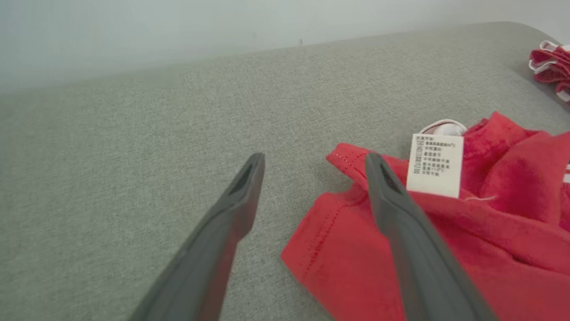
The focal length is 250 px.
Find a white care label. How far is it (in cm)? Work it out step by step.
Position in the image: (435, 155)
Edge pixels: (432, 193), (438, 135)
Apparent size = sqrt((438 - 432)**2 + (193 - 135)**2) = 58 px
Actual size ~ 3.0 cm
Depth = focal length * actual size / apparent size = 250 * 3.0 / 58 = 12.9 cm
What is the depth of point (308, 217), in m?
0.147
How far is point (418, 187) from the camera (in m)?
0.127
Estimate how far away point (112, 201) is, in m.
0.155
